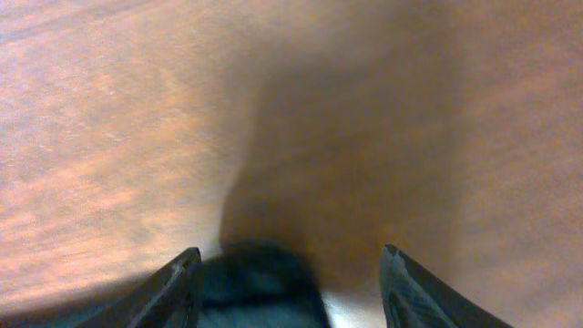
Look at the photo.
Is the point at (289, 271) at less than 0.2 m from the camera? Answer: Yes
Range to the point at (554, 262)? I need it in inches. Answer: 3.7 in
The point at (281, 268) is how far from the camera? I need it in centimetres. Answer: 10.7 cm
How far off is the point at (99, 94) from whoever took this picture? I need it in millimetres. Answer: 119 mm
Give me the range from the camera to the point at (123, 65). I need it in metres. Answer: 0.117 m
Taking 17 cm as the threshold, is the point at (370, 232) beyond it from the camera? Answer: No
